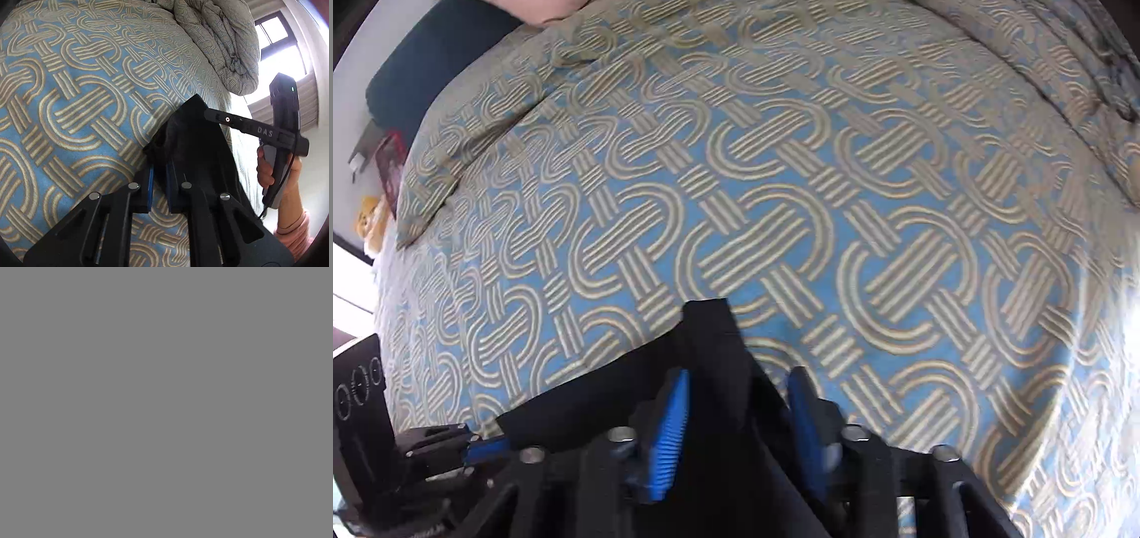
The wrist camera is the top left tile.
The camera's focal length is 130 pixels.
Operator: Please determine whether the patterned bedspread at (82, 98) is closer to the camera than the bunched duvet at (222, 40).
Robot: Yes.
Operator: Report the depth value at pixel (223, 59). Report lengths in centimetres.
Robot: ~42.1 cm.
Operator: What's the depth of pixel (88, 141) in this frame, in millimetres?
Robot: ~78 mm.
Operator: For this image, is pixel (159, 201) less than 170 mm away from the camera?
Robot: Yes.
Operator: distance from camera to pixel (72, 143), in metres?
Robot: ~0.069 m.
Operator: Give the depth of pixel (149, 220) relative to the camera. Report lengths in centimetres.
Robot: ~8.4 cm.
